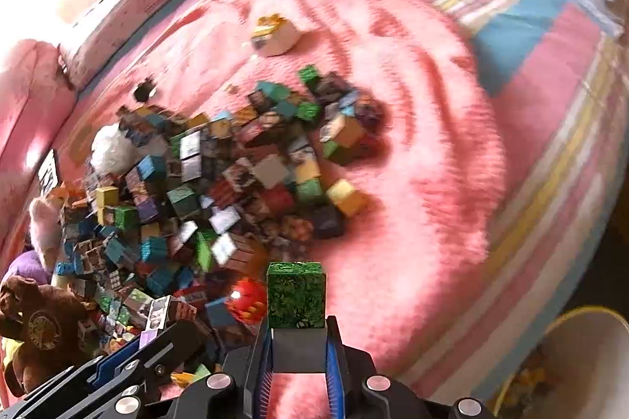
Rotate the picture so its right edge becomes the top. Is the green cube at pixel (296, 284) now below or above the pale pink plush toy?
above
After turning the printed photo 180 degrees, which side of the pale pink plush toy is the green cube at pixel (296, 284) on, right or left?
left
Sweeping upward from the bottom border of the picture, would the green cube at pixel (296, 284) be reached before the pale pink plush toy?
yes
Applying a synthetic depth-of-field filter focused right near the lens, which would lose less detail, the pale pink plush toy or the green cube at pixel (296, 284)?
the green cube
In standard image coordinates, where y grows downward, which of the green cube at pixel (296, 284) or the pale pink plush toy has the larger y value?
the green cube
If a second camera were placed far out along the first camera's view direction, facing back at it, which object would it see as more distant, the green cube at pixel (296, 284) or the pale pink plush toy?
the green cube
